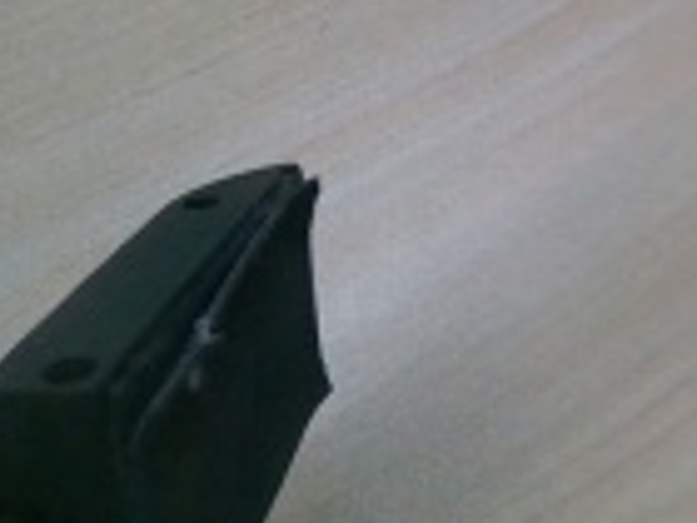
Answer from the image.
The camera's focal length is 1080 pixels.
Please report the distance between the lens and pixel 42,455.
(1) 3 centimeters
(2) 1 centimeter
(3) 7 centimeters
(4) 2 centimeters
3
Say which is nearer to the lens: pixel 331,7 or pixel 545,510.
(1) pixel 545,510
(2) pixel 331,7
1
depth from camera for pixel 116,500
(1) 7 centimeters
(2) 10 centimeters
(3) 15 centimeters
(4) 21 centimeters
1
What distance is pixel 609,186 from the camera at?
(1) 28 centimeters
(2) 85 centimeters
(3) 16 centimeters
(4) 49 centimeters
3
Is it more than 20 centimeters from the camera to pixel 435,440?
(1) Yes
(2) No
2
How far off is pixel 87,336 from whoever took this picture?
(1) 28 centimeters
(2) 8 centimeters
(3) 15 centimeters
2
